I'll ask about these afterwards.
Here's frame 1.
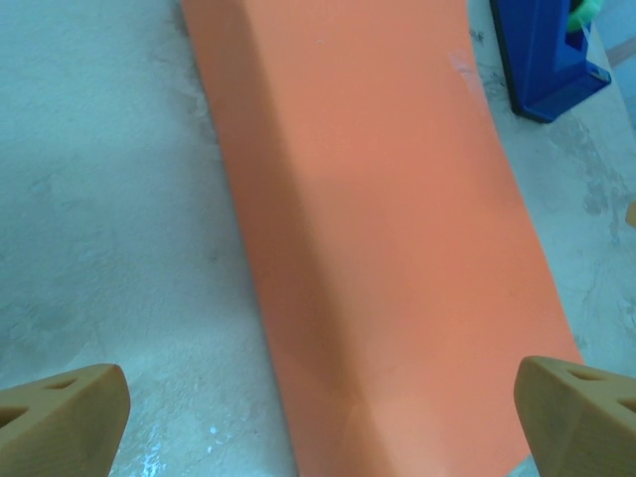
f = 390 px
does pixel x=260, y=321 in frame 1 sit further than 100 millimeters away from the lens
Yes

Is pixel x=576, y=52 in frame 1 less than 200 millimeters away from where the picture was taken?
No

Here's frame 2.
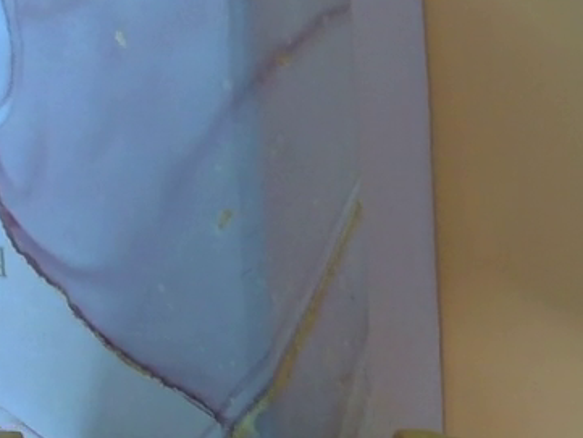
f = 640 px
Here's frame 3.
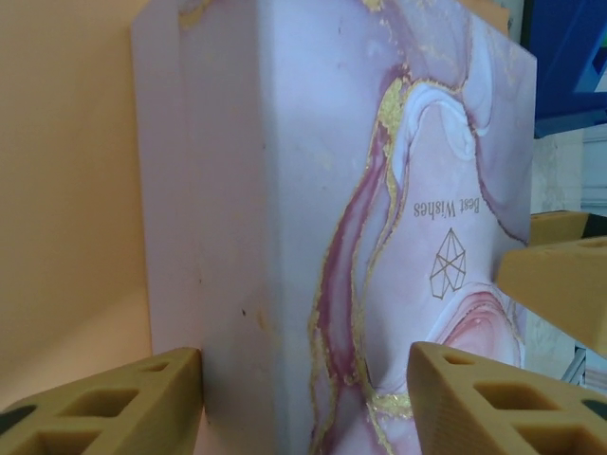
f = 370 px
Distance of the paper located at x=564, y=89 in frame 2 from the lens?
Approx. 124 millimeters

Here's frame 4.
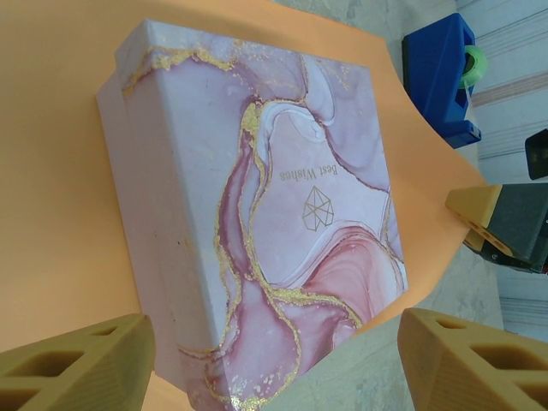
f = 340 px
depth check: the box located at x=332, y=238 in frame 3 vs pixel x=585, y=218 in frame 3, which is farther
Pixel x=585, y=218 in frame 3

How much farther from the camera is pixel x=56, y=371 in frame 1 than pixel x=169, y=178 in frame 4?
36 millimeters

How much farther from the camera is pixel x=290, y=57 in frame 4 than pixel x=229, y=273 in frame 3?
87 millimeters

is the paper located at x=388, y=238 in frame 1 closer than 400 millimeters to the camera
Yes

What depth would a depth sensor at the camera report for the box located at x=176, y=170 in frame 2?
Approx. 83 millimeters

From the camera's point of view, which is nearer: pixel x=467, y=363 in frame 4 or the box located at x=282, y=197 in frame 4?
Pixel x=467, y=363 in frame 4

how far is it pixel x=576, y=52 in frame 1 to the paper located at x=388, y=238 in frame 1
Approx. 345 millimeters

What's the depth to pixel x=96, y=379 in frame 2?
Approx. 94 millimeters

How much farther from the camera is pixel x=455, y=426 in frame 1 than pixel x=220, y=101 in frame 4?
27 millimeters

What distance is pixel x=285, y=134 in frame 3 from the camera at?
Approx. 66 millimeters

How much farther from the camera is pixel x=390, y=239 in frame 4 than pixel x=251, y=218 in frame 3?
142 millimeters

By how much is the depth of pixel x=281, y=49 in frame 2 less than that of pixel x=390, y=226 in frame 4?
128 millimeters

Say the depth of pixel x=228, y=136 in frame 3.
Approx. 71 millimeters

